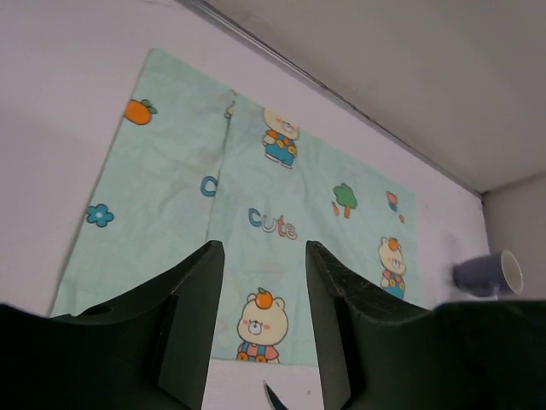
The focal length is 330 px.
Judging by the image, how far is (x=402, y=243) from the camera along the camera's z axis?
2.061 ft

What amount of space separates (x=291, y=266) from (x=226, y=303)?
0.365 ft

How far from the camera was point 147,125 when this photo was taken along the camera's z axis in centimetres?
39.6

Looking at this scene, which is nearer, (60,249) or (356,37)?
(60,249)

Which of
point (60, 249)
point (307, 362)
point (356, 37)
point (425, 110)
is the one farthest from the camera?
point (425, 110)

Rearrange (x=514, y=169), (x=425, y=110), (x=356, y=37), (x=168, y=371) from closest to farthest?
(x=168, y=371) < (x=356, y=37) < (x=425, y=110) < (x=514, y=169)

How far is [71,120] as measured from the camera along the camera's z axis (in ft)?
1.142

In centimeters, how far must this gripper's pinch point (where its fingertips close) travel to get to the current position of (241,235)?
28.3

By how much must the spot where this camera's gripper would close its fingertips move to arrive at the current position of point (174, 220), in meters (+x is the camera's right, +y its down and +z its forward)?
(-0.110, -0.004, 0.234)

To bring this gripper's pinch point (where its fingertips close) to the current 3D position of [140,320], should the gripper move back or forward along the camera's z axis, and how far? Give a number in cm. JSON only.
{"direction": "back", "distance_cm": 8.7}

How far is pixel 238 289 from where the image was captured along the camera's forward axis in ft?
1.328

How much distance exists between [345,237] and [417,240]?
0.208 m

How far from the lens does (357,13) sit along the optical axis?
1.684 ft

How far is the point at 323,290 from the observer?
3.62 inches

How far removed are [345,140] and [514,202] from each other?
0.582 meters

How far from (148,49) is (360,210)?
40.6 cm

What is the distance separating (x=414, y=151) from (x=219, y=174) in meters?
0.516

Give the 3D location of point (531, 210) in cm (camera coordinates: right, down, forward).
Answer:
(65.1, 0.2, 84.0)

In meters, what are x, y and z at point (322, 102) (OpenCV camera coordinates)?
(0.088, -0.199, 0.614)

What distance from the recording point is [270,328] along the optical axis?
1.364 feet

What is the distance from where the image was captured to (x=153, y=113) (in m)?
0.406

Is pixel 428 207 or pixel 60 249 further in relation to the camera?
pixel 428 207

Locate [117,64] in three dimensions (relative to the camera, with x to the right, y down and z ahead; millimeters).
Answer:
(-190, -174, 397)

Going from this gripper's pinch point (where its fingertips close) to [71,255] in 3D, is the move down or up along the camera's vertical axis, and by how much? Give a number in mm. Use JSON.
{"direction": "down", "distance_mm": 27}

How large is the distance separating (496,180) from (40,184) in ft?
3.270

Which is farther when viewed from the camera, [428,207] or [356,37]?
[428,207]

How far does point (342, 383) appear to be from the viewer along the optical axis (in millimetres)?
70
